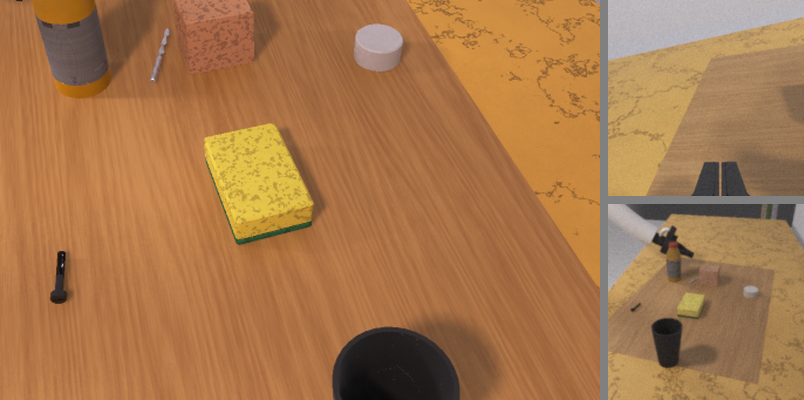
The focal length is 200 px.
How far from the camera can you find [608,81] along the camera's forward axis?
1.447ft

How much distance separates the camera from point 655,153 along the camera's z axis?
0.203 meters

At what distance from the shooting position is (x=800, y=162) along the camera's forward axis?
14.7cm

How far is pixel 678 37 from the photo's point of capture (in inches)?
24.10

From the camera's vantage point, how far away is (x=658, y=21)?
0.593 meters

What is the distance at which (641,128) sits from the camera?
0.250 meters

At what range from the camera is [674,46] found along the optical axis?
0.561 m

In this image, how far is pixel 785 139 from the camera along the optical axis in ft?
0.564
